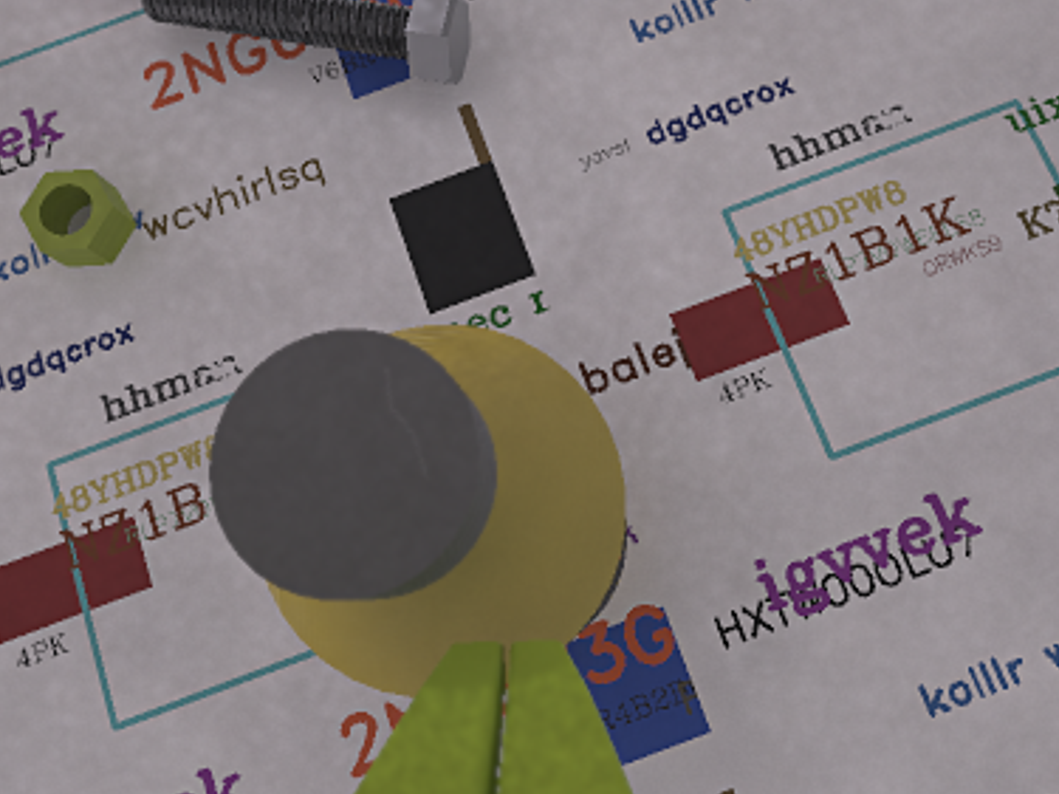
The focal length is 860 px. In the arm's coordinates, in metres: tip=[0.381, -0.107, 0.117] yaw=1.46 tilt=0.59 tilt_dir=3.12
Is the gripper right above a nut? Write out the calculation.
Nut: at (66, 204)
Where the gripper would land: (530, 649)
Error right in the image ~ -0.156 m
Error up in the image ~ 0.133 m
Image right, in the arm's axes = (cos(yaw), sin(yaw)) = (cos(1.46), sin(1.46)) = (0.111, 0.994)
Image up, in the arm's axes = (-sin(yaw), cos(yaw)) = (-0.994, 0.111)
Move = error right * image right + error up * image up = -0.156 * (0.111, 0.994) + 0.133 * (-0.994, 0.111) = (-0.150, -0.140) m
Goal = tip + move = (0.381, -0.107) + (-0.150, -0.140) = (0.231, -0.247) m
Distance to move = sqrt((-0.150)**2 + (-0.140)**2) = 0.205 m
Lined up (within 0.02 m)? 0.205 >= 0.02, so no
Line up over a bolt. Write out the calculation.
Bolt: at (317, 18)
Where the gripper would land: (530, 649)
Error right in the image ~ -0.073 m
Error up in the image ~ 0.183 m
Image right, in the arm's axes = (cos(yaw), sin(yaw)) = (cos(1.46), sin(1.46)) = (0.111, 0.994)
Image up, in the arm's axes = (-sin(yaw), cos(yaw)) = (-0.994, 0.111)
Move = error right * image right + error up * image up = -0.073 * (0.111, 0.994) + 0.183 * (-0.994, 0.111) = (-0.190, -0.052) m
Goal = tip + move = (0.381, -0.107) + (-0.190, -0.052) = (0.191, -0.159) m
Distance to move = sqrt((-0.190)**2 + (-0.052)**2) = 0.197 m
Lined up before the move (within 0.02 m)? 0.197 >= 0.02, so no
